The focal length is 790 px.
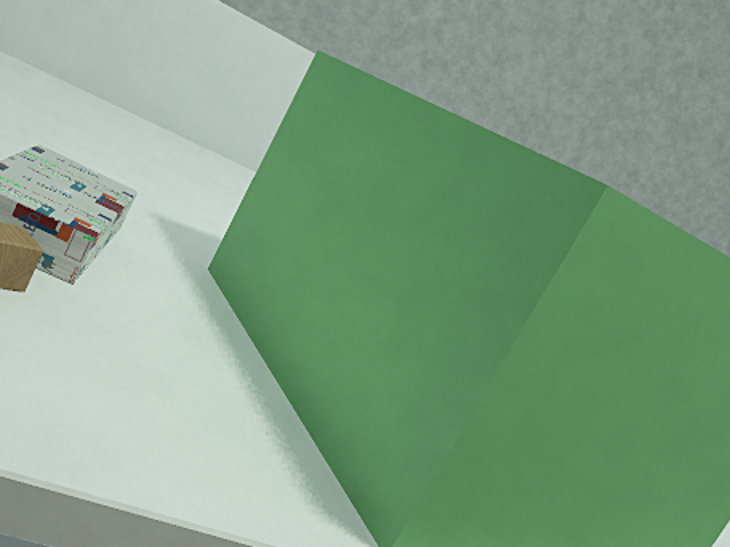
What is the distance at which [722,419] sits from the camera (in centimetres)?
49.0

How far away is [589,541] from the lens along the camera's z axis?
48.4cm

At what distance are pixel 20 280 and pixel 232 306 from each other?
8.08 inches

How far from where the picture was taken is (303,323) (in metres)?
0.56

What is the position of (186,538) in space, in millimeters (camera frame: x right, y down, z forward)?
(-81, 119, 357)

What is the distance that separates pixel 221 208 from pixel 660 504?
0.65 meters

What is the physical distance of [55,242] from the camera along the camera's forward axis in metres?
0.53

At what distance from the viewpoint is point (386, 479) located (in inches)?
17.08

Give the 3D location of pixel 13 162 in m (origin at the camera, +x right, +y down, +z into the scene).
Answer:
(-0.264, -0.084, 0.592)

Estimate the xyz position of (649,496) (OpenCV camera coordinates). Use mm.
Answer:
(174, 137, 491)

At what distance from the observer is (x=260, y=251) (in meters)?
0.65

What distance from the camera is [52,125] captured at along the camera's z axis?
945 millimetres

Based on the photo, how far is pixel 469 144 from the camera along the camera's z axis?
18.45 inches

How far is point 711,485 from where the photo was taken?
0.52m
